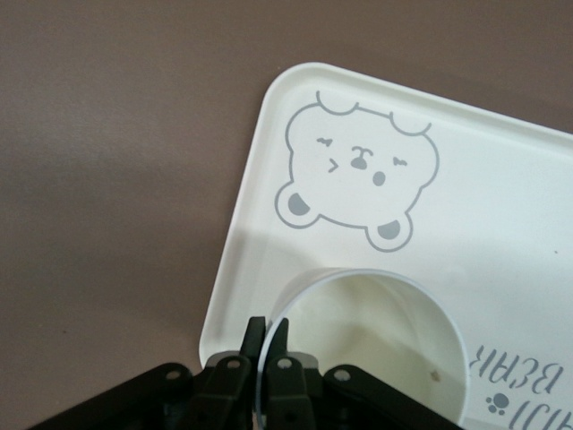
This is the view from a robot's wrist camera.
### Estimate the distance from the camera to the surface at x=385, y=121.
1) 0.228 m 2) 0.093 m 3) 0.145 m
1)

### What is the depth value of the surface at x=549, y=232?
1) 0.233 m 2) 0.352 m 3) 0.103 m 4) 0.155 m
1)

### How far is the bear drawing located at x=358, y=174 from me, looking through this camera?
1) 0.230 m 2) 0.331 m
1)

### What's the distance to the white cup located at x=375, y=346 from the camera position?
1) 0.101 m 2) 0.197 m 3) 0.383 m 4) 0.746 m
2)

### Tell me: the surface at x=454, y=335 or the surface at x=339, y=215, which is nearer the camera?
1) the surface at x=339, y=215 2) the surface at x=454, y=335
2)

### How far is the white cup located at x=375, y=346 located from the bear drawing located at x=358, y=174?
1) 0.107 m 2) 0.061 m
1)

